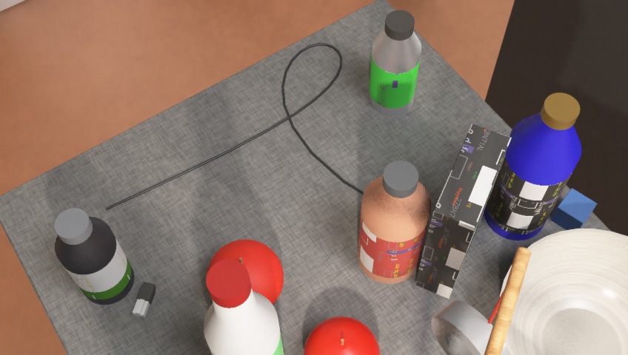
### In three-dimensional space, how far apart are the bottle seen at (239, 314) and the cube seen at (573, 211)? Round it.
It's about 0.40m.

### how far is the plug seen at (144, 299) from the point at (515, 55) in real life
Round it.
Approximately 0.80m.

### What is the distance between the camera and the bottle seen at (239, 314)? Round it.
Around 0.55m.

### Is the point at (442, 9) further back in the scene than the cube seen at (573, 211)?
Yes

